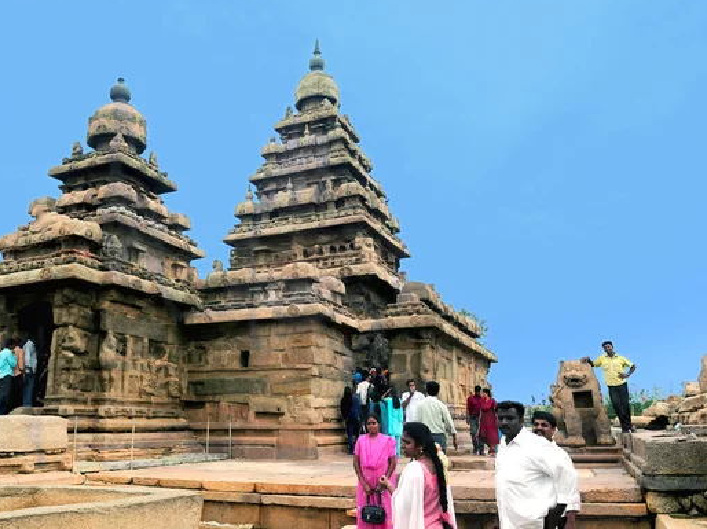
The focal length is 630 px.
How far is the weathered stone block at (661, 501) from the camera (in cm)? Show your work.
Endpoints: (645, 501), (680, 504)
Actual size ≈ 30.3 cm
Apparent size = √((680 - 645)² + (504 - 501)²) = 35 px
Depth = focal length · actual size / apparent size = 630 · 30.3 / 35 = 545.4 cm
